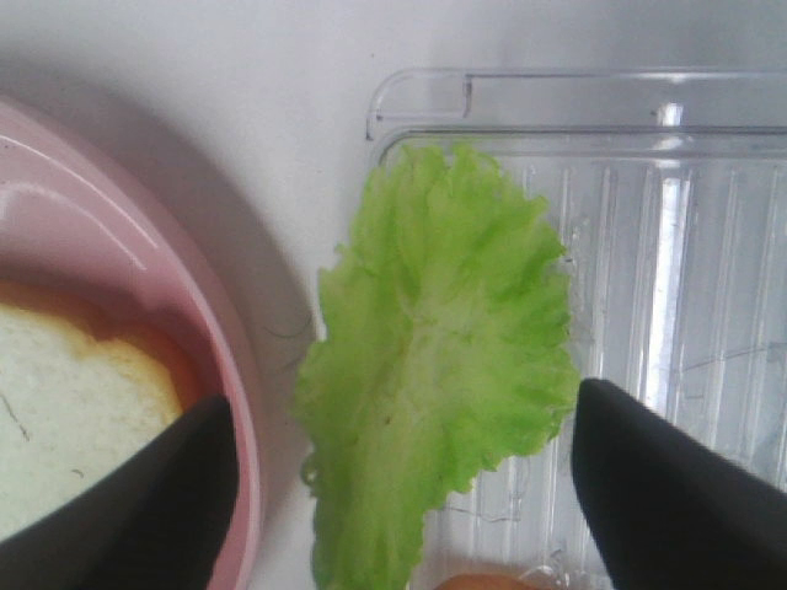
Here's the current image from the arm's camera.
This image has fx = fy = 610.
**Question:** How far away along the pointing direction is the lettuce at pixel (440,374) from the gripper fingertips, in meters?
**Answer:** roughly 0.046 m

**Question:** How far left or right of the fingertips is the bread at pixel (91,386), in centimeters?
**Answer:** left: 8.2 cm

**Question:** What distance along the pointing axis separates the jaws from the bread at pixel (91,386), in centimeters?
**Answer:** roughly 4.9 cm

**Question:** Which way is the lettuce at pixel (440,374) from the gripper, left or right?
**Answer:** right

